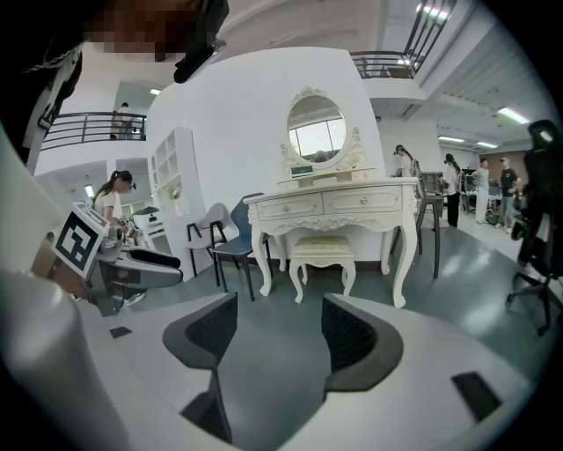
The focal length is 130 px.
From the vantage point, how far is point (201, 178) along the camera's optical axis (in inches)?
56.02

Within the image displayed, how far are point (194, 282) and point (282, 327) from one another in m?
1.097

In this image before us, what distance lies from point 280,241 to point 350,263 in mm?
653

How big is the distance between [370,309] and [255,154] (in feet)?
4.170

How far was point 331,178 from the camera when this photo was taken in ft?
2.363

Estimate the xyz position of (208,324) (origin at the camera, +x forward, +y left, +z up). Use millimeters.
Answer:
(66, 45, -61)

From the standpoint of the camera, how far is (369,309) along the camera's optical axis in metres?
0.071

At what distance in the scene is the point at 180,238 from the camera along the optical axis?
1245mm

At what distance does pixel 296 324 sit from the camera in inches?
26.46

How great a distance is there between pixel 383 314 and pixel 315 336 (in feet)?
2.426

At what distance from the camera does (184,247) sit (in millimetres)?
1277

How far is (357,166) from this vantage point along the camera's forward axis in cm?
80.4

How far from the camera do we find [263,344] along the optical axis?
572mm

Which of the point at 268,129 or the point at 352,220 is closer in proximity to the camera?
the point at 352,220

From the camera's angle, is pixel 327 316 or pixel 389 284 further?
pixel 389 284

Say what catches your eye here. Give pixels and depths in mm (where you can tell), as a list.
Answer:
- cream dressing table (338, 204): 613 mm
- cream stool (322, 251): 685 mm
- blue chair (233, 242): 1098 mm
- black office chair (537, 263)

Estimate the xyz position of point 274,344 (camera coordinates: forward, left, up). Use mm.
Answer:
(566, 32, -617)
